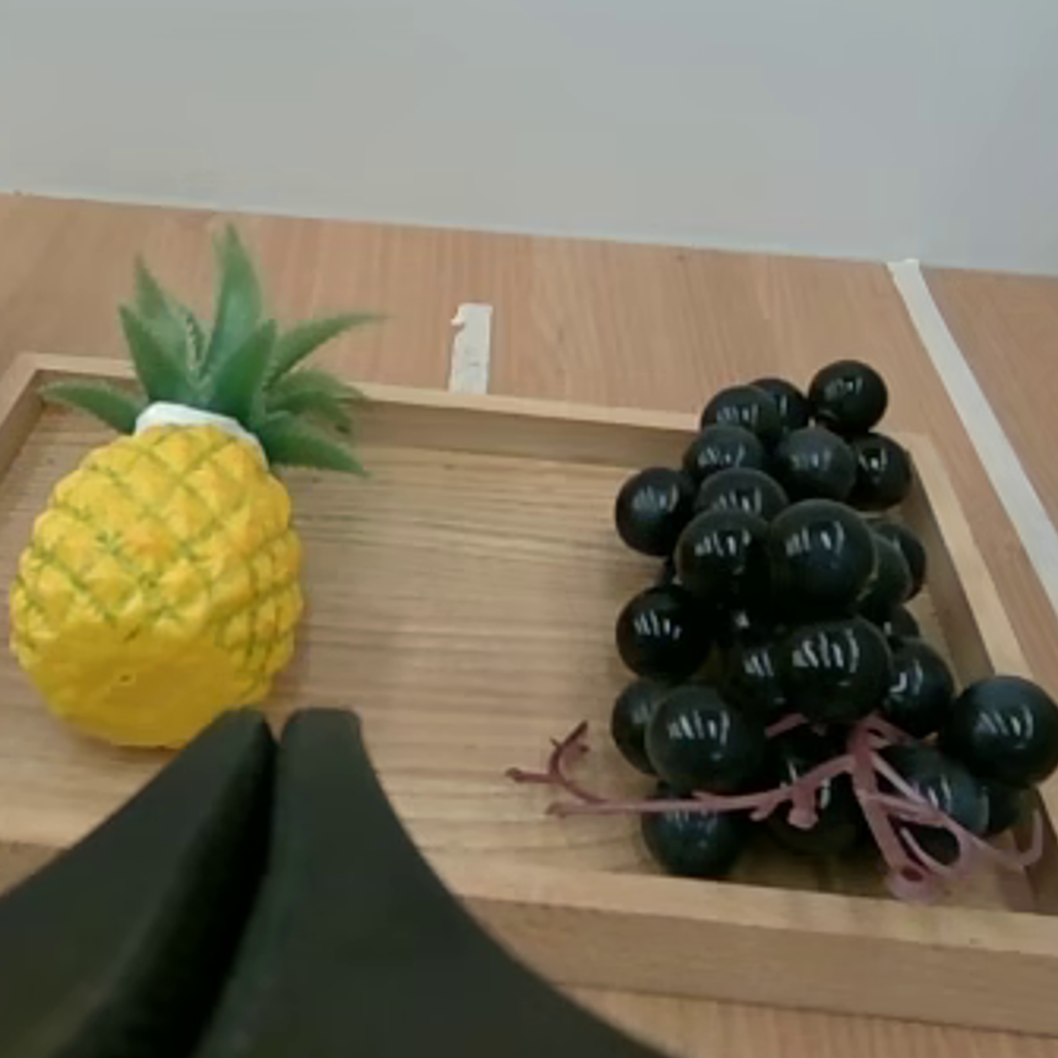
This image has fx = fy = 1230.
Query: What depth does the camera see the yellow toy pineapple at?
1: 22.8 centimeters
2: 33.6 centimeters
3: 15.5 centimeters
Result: 1
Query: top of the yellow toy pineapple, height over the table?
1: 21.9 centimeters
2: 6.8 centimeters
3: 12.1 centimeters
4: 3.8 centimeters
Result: 2
